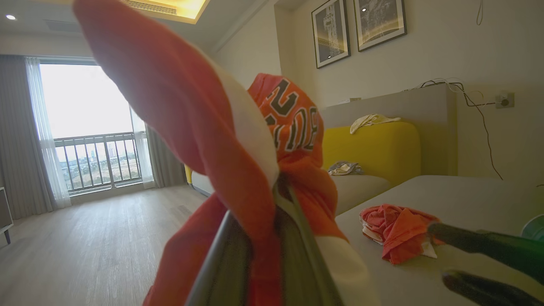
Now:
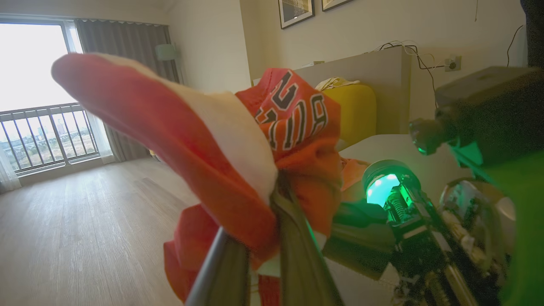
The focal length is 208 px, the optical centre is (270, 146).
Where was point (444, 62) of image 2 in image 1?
[495, 99]
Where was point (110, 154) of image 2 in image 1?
[151, 179]
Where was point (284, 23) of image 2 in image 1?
[319, 63]
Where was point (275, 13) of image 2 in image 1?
[311, 54]
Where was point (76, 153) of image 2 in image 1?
[122, 176]
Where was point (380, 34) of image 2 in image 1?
[420, 72]
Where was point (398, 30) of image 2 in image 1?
[440, 68]
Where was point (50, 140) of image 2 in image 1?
[101, 162]
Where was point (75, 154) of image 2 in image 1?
[120, 178]
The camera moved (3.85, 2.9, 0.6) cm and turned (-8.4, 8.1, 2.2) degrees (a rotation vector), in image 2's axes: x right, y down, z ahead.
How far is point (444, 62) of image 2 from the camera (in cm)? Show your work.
Match in image 1: (495, 99)
Lens distortion: too large to triangulate
Depth by eye ≈ 126.8 cm
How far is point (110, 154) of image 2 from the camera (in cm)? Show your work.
Match in image 1: (151, 179)
Lens distortion: small
With the camera's turn undone = (151, 179) rotated by (8.4, -8.1, -2.2) degrees = (111, 155)
Parallax in x = 111 − 110 = 1 px, too small to triangulate
Depth by eye ≈ 275.0 cm
